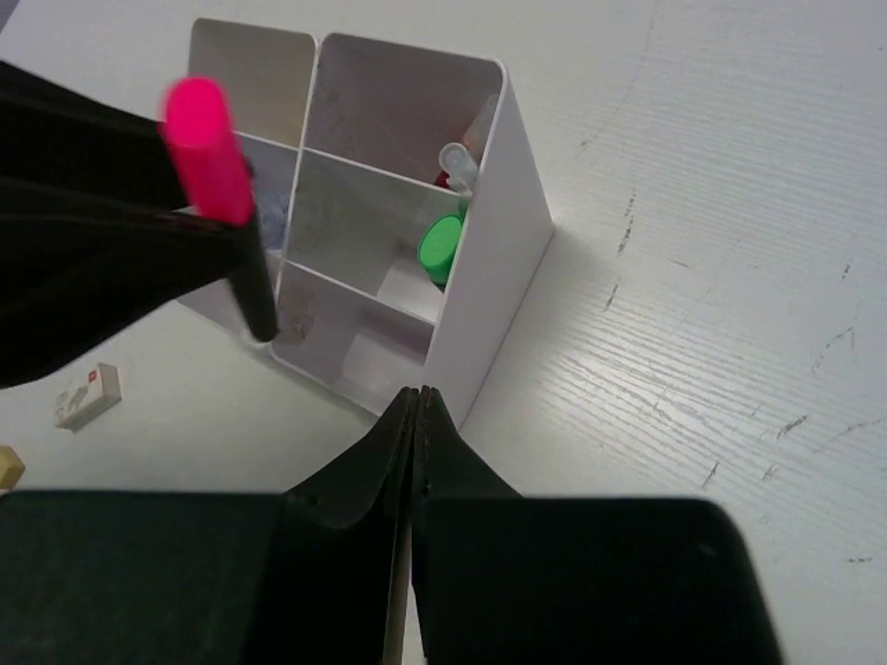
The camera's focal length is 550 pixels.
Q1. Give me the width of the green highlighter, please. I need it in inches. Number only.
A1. 0.6

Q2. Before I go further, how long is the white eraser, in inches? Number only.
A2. 2.3

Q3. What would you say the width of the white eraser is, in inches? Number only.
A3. 1.4

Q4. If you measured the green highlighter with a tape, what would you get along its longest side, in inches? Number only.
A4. 1.0

